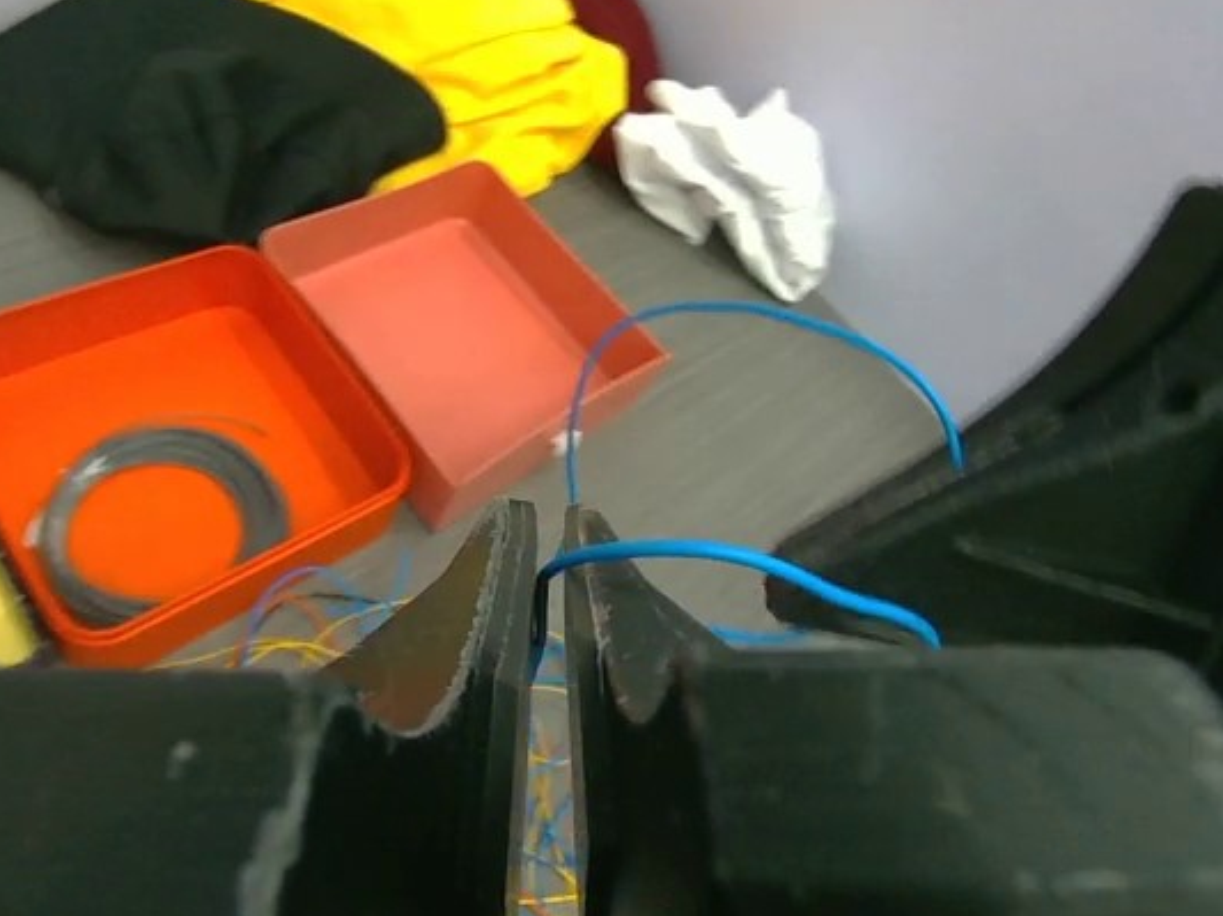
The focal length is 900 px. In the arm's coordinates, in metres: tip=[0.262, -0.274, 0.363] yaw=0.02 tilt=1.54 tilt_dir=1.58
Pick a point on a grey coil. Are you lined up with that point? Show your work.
Grey coil: pixel (154, 515)
Spot straight below the gripper: (305, 896)
Gap right in the image ≈ -0.109 m
Gap up in the image ≈ 0.175 m
Image right, in the arm's axes = (cos(yaw), sin(yaw)) = (cos(0.02), sin(0.02)) = (1.000, 0.020)
Image up, in the arm's axes = (-sin(yaw), cos(yaw)) = (-0.020, 1.000)
Move = gap right × image right + gap up × image up = -0.109 × (1.000, 0.020) + 0.175 × (-0.020, 1.000) = (-0.113, 0.173) m
Target = tip + move = (0.262, -0.274) + (-0.113, 0.173) = (0.149, -0.101) m
Length of the move = √((-0.113)² + 0.173²) = 0.207 m
Lined up (within 0.02 m)? 0.207 ≥ 0.02, so no
